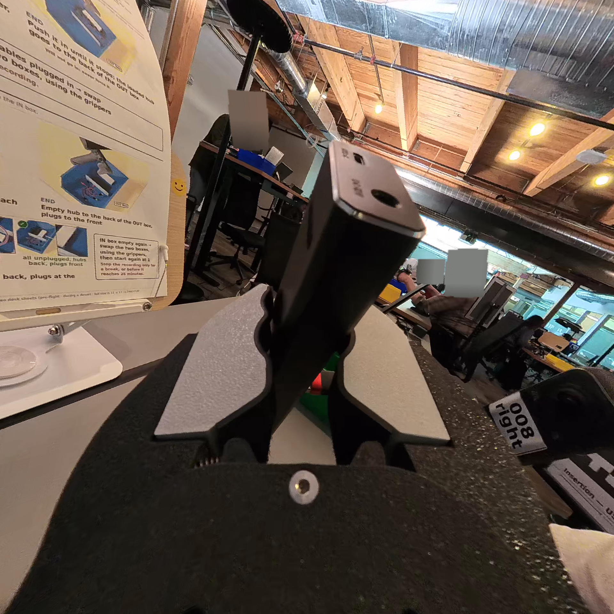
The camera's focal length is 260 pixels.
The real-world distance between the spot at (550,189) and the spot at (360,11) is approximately fifteen feet.
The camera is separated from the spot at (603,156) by ten feet.
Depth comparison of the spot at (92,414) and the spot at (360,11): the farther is the spot at (360,11).
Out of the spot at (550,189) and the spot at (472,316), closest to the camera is the spot at (472,316).
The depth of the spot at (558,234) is sixteen feet.
